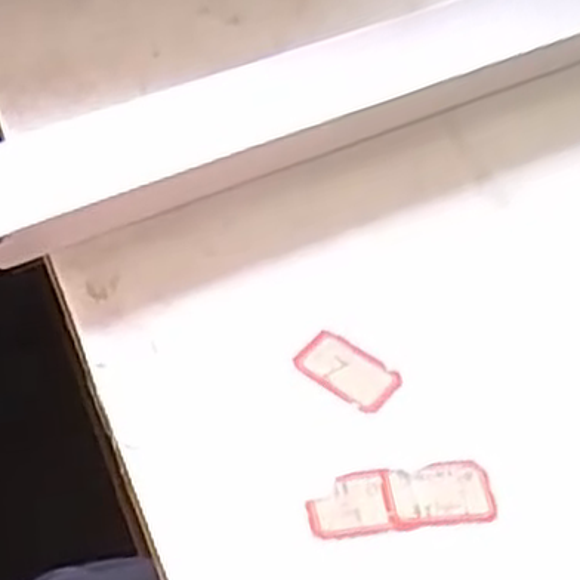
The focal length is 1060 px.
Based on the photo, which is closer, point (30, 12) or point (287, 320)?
point (287, 320)

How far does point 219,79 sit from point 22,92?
97 mm

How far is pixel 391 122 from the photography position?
0.464 meters

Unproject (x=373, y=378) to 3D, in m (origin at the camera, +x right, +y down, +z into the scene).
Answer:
(0.030, 0.031, 0.384)

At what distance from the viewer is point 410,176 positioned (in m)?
0.449

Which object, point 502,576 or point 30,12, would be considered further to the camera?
point 30,12

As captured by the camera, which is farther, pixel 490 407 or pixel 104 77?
pixel 104 77

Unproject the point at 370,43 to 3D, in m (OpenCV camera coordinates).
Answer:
(0.036, -0.111, 0.479)

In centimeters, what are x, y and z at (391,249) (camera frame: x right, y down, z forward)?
(3.9, -1.6, 42.1)

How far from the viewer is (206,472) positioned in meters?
0.356

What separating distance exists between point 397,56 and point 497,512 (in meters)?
0.215

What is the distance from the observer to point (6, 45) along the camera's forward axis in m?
0.500

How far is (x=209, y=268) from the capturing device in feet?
1.364

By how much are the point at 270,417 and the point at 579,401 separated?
10.9 centimetres

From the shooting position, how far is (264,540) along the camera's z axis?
1.118 ft

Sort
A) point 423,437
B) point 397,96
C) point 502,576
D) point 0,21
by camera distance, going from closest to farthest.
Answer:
point 502,576
point 423,437
point 397,96
point 0,21

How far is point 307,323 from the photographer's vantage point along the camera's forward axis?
39.7 cm

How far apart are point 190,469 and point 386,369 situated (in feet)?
0.266

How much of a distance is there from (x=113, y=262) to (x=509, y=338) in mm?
153

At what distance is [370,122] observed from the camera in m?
0.459

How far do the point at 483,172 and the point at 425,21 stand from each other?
0.084 m

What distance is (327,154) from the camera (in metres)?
0.456

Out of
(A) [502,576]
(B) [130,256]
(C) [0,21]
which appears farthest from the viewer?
(C) [0,21]
